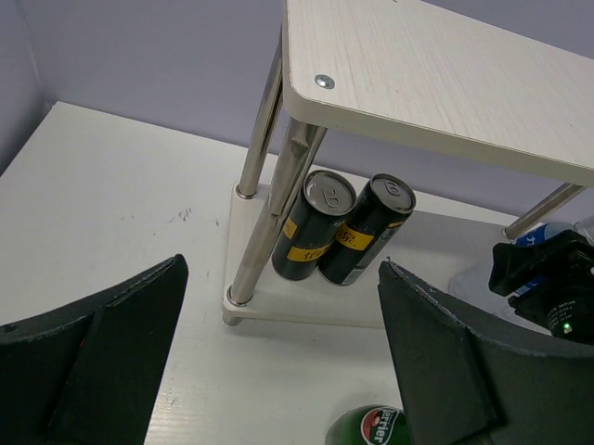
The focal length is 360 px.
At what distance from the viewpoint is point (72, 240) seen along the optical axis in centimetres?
46.8

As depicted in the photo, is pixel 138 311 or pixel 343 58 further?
pixel 343 58

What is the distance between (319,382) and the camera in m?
0.454

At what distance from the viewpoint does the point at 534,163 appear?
0.233m

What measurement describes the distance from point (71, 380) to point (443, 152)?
0.216m

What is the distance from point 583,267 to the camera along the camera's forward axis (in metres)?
0.320

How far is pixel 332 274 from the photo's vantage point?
44.7cm

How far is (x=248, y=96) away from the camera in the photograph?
58.9 cm

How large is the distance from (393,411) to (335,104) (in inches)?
11.07

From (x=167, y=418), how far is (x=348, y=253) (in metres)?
0.266

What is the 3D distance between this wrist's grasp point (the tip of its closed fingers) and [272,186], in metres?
0.129

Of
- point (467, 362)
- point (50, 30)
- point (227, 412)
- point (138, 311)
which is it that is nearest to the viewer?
point (467, 362)

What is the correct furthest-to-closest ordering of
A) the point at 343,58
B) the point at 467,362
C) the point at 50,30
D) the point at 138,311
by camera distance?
the point at 50,30, the point at 343,58, the point at 138,311, the point at 467,362

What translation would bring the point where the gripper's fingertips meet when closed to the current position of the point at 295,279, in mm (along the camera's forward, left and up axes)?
(298, -6, -49)

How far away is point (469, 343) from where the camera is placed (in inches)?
2.90

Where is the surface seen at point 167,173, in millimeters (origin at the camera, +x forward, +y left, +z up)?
(573, 203, 81)

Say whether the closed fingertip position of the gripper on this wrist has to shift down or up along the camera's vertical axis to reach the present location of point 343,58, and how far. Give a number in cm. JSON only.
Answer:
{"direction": "up", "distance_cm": 12.2}

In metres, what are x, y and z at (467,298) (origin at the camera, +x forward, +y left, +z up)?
(0.487, -0.232, -0.100)

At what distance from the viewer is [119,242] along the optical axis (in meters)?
0.485

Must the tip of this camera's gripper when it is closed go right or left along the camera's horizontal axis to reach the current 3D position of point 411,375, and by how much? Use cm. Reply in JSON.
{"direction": "right", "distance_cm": 4.1}

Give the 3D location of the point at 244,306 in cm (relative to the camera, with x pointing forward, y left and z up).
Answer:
(41.6, 5.8, -9.3)

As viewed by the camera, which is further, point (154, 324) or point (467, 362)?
point (154, 324)

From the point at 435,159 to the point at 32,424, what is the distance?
701 millimetres

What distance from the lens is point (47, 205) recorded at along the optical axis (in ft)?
1.595

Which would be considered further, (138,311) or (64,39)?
(64,39)

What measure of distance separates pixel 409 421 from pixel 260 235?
219 mm

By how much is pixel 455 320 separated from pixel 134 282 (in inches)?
3.64
